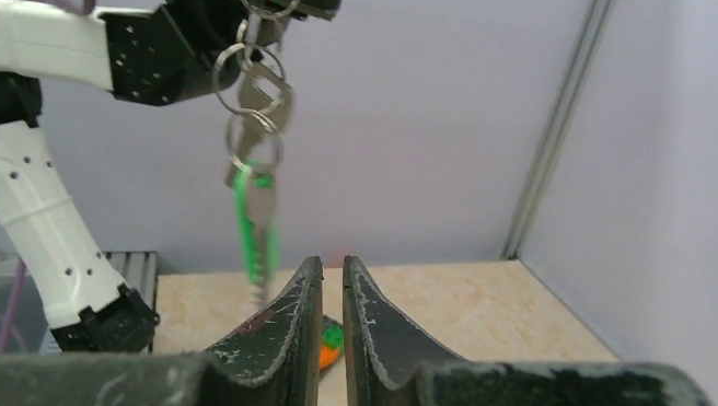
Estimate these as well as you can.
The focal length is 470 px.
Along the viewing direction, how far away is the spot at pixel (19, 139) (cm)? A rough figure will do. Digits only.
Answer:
42
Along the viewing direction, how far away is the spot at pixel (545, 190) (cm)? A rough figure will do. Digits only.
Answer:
97
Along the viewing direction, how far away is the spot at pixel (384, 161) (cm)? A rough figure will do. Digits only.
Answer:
85
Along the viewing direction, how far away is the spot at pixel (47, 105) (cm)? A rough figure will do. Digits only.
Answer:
64
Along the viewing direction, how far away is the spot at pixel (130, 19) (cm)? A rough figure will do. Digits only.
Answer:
29
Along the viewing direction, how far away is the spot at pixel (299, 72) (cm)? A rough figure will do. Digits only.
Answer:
73
